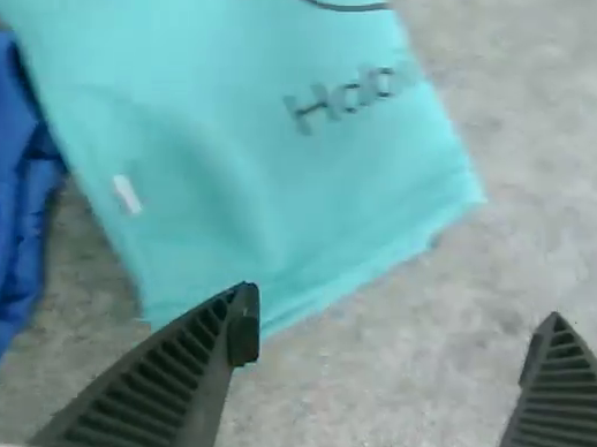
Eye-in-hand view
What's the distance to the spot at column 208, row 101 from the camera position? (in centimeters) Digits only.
19.2
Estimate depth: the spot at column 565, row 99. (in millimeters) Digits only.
279
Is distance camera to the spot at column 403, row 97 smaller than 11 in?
yes
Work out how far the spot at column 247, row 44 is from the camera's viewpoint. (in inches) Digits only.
8.0
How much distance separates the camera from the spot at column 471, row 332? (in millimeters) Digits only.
255
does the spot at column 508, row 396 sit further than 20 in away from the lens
no
